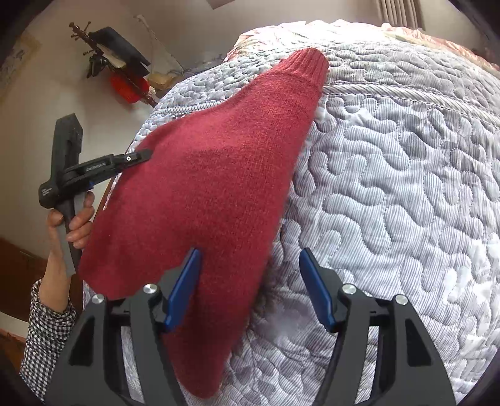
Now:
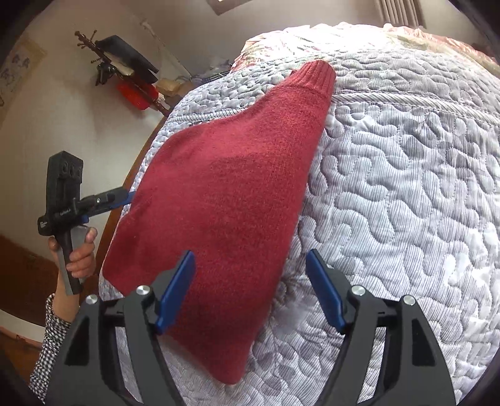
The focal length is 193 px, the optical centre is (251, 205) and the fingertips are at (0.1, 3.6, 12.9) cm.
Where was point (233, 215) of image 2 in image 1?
[203, 218]
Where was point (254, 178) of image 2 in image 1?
[228, 176]
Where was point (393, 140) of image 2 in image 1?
[392, 137]
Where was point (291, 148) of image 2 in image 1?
[271, 142]
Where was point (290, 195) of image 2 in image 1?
[269, 195]
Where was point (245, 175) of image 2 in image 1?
[218, 172]
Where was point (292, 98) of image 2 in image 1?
[277, 86]
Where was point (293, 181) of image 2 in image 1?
[272, 180]
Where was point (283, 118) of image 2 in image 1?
[265, 108]
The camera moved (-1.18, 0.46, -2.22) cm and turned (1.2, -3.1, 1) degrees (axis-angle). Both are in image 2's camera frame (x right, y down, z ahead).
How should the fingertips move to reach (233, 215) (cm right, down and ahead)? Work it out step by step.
In image 1: (203, 218)
Lens distortion: small
Without the rotation = (203, 218) rotated by (-1.2, 3.1, -1) degrees = (214, 223)
Parallax in x = 214 − 233 = -19 px
Pixels from centre = 214 − 251 = -37 px
Depth = (focal length × move right − pixels from centre × move ahead) ÷ parallax = (193 × (-1.18) − (-37) × (-2.22)) ÷ (-19) = (-227.74 − 82.14) ÷ (-19) = -309.88 ÷ (-19) = 16.3 cm
Right of the camera = (x − centre x) × depth ÷ focal length = (233 − 251) × 16.3 ÷ 193 = -1.5 cm
Down from the camera = (y − centre y) × depth ÷ focal length = (215 − 205) × 16.3 ÷ 193 = 0.8 cm
From the fingertips = (right, down, depth) − fingertips = (-1.5, 0.8, 16.3) − (0.1, 3.6, 12.9) = (-1.6, -2.8, 3.4) cm
Between the fingers? no
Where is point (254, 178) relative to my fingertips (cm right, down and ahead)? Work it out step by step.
In image 1: (228, 176)
Lens distortion: small
Without the rotation = (228, 176) rotated by (-1.2, 3.1, -1) degrees = (238, 181)
Parallax in x = 238 − 254 = -16 px
Pixels from centre = 238 − 251 = -13 px
Depth = (focal length × move right − pixels from centre × move ahead) ÷ parallax = (193 × (-1.18) − (-13) × (-2.22)) ÷ (-16) = (-227.74 − 28.86) ÷ (-16) = -256.6 ÷ (-16) = 16.0 cm
Right of the camera = (x − centre x) × depth ÷ focal length = (254 − 251) × 16.0 ÷ 193 = 0.2 cm
Down from the camera = (y − centre y) × depth ÷ focal length = (178 − 205) × 16.0 ÷ 193 = -2.2 cm
From the fingertips = (right, down, depth) − fingertips = (0.2, -2.2, 16.0) − (0.1, 3.6, 12.9) = (0.1, -5.8, 3.1) cm
Between the fingers? no
